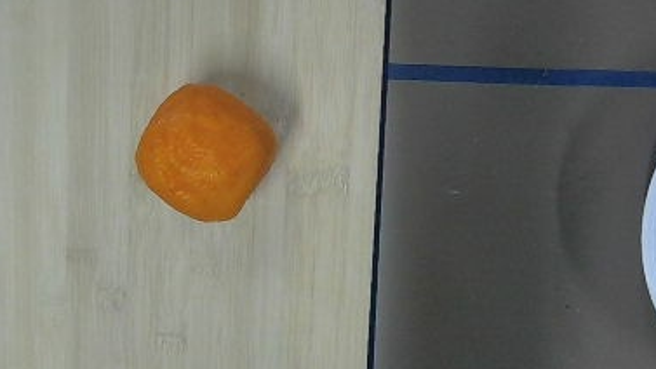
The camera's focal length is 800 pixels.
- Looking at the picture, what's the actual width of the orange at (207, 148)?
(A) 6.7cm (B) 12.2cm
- A
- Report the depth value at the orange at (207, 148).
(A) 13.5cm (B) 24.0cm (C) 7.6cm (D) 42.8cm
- D
